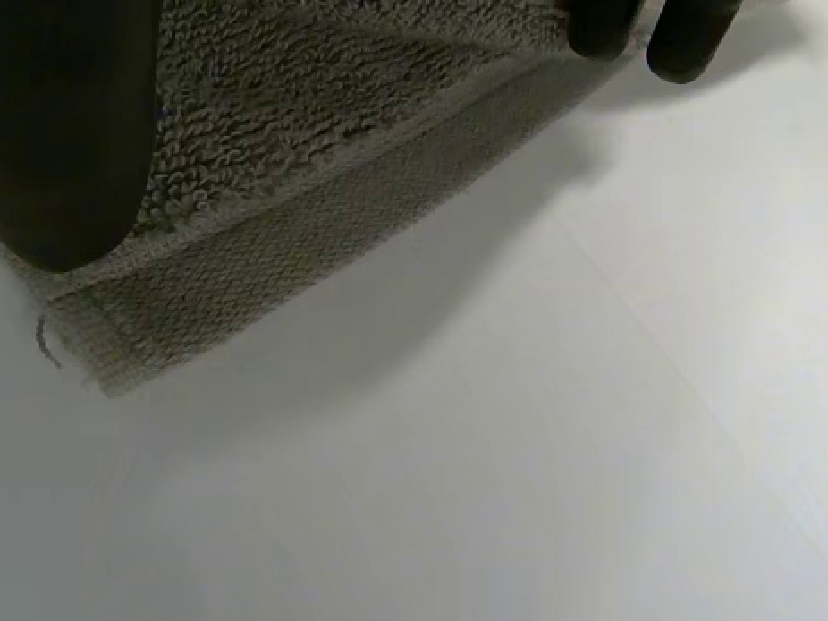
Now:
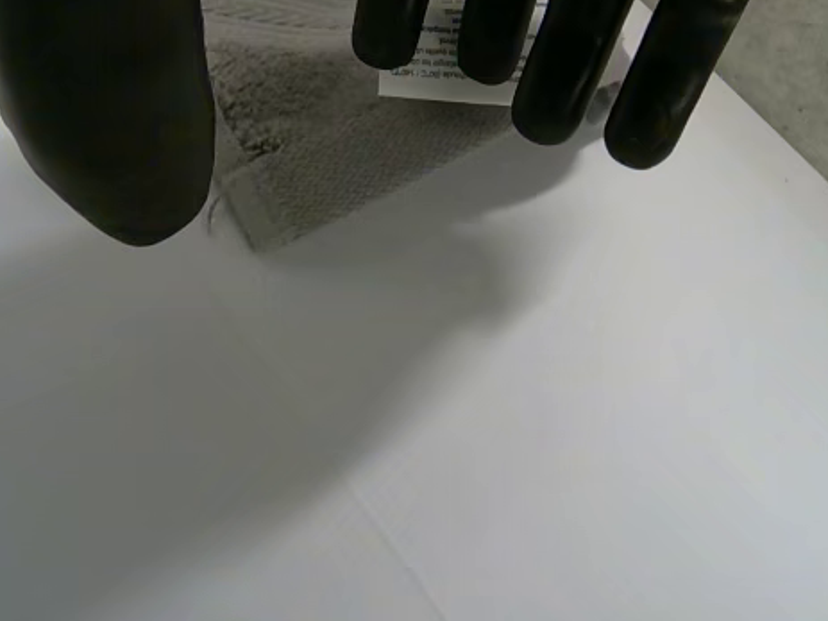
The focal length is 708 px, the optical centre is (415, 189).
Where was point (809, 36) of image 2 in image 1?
out of view
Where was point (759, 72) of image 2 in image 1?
out of view
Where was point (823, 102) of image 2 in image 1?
out of view
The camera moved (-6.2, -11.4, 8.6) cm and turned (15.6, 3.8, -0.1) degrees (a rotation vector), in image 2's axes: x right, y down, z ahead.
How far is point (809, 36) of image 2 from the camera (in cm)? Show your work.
Same point in image 1: out of view, so can't triangulate
Depth by eye ~ 54.0 cm
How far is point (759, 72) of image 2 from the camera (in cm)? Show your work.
Same point in image 1: out of view, so can't triangulate
Depth by eye ~ 56.5 cm
